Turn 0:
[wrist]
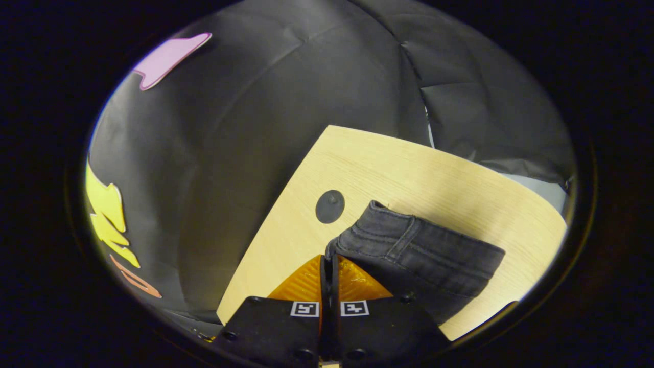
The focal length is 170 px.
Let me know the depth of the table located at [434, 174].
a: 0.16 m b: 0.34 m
a
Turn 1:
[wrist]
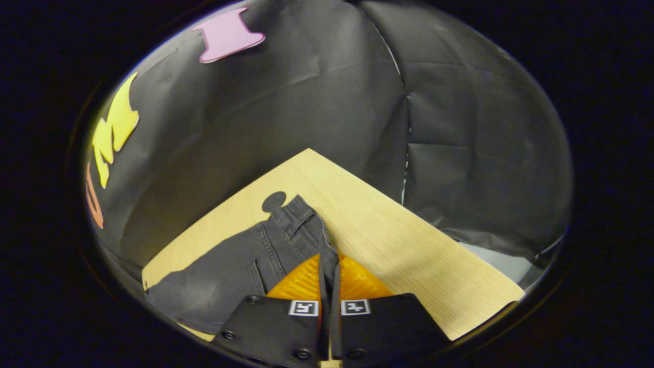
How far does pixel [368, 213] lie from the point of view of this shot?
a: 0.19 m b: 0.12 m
a
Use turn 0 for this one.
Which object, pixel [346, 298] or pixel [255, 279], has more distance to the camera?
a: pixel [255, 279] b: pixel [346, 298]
a
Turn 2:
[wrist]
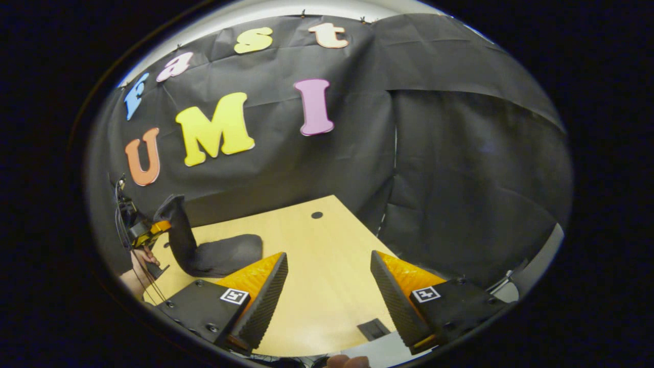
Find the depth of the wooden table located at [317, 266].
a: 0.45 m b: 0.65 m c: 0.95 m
a
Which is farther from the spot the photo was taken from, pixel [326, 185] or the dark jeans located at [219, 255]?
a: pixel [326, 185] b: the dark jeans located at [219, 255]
a
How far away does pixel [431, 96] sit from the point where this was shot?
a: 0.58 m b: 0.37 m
a
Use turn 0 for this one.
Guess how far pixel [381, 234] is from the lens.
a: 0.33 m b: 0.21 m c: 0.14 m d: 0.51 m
c
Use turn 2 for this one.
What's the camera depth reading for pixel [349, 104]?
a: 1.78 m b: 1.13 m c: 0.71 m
c
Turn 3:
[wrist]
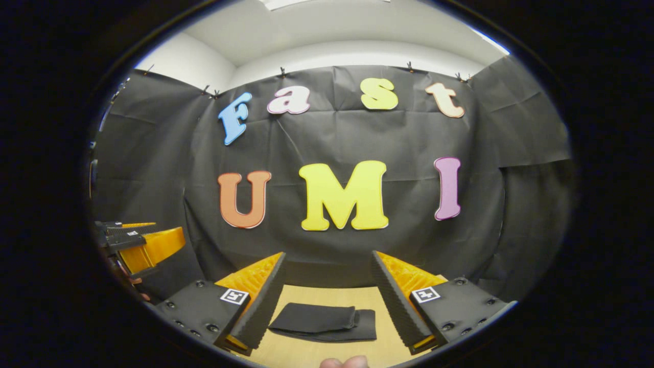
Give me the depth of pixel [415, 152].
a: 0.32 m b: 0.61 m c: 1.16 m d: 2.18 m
b
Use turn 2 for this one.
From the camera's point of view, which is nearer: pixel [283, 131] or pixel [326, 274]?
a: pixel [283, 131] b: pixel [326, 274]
b
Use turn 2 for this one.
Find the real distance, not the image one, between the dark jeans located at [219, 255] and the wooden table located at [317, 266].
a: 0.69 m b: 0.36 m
b
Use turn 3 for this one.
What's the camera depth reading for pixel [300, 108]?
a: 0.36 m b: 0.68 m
b
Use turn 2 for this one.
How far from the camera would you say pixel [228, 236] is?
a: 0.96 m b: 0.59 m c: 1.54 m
b
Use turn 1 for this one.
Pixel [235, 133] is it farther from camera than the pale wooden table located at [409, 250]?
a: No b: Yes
b
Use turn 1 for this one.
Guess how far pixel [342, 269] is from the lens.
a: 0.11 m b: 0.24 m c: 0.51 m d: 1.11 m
a
